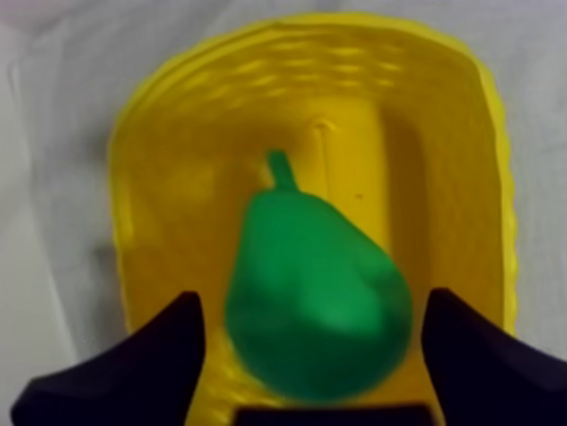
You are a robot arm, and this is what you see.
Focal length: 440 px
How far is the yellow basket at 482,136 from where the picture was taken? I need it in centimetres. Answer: Approximately 18.3 centimetres.
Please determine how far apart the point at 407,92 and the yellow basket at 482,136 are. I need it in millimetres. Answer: Just about 81 millimetres.
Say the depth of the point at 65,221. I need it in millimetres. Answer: 367 millimetres, roughly.
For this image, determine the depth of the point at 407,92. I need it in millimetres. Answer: Its depth is about 253 millimetres.
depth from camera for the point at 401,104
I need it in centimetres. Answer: It's about 27.4 centimetres away.
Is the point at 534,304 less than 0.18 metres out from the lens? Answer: no
